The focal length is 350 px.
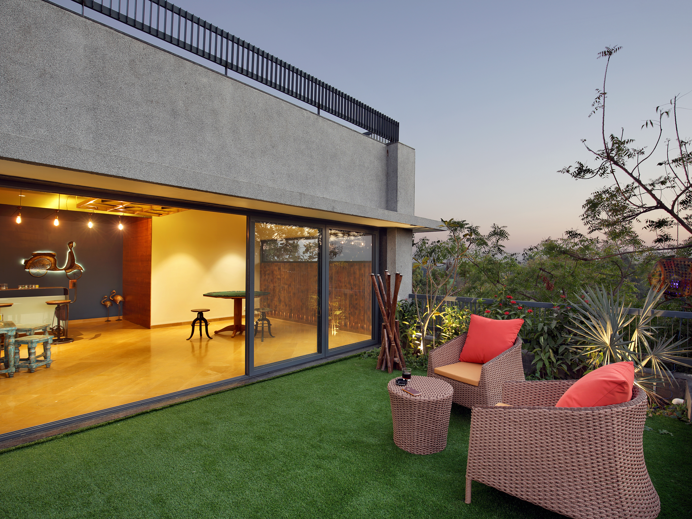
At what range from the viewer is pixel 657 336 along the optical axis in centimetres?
476

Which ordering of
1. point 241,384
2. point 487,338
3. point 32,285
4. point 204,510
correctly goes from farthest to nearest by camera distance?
1. point 32,285
2. point 241,384
3. point 487,338
4. point 204,510

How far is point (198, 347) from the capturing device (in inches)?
266

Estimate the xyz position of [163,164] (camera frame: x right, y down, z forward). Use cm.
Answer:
(-186, -97, 362)

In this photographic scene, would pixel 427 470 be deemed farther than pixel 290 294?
No

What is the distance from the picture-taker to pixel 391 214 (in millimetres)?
5787

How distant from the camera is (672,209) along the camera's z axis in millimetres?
7596

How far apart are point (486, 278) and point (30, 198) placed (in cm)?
1337

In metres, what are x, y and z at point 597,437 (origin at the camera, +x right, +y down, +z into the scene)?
(1.34, 0.95, 1.81)

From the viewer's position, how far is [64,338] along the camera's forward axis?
7286 millimetres

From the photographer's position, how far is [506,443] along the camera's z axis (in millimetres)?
2093

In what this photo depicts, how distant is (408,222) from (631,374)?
4377 millimetres

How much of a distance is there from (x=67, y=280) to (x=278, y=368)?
7.27 metres

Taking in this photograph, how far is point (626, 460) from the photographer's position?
181 cm

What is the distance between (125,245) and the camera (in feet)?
32.2

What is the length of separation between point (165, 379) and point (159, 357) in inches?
53.2

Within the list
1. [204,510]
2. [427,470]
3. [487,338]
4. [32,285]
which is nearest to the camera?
[204,510]

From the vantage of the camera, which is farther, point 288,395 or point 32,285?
point 32,285

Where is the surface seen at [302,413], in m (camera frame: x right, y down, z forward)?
(-0.45, 1.61, 3.65)

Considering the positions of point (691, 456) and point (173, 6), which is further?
point (173, 6)

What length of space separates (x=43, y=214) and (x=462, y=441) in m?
10.5

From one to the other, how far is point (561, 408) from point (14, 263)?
35.4 ft

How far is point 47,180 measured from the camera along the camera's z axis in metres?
3.24
